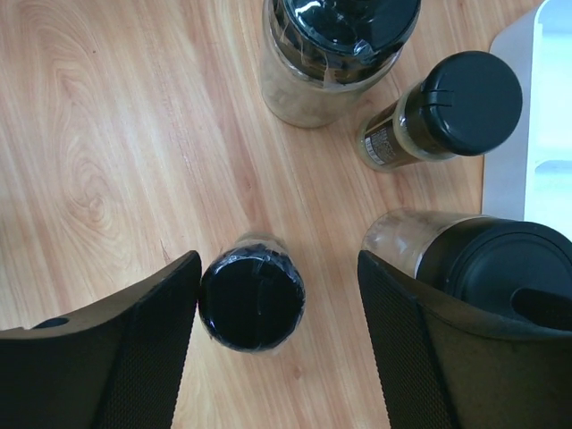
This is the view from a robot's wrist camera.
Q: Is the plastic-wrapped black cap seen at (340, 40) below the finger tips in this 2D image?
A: No.
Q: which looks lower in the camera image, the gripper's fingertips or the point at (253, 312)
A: The point at (253, 312).
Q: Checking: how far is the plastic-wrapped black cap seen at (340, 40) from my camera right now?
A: About 0.12 m.
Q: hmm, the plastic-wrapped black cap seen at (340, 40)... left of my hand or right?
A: Right.
